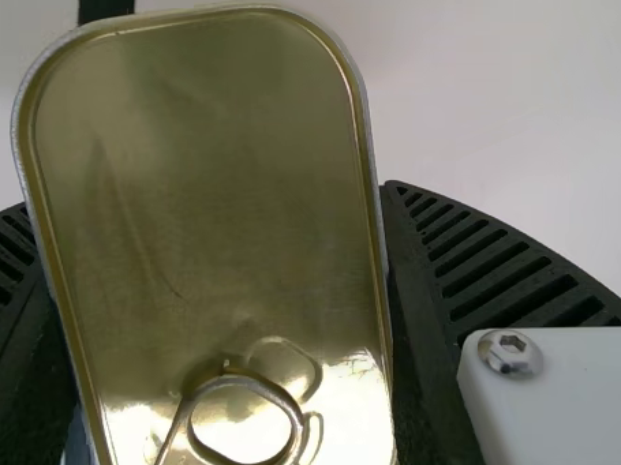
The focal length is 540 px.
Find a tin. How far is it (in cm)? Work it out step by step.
Pixel: (208, 188)
Endpoints: (45, 275), (383, 239)
Size in pixels = sqrt((383 - 45)^2 + (275 - 239)^2) = 340 px
Actual size: about 5.5 cm
Distance from the camera = focal length * actual size / size in pixels = 540 * 5.5 / 340 = 8.7 cm
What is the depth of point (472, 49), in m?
0.206
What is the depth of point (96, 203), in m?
0.083
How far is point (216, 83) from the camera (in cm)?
8.4
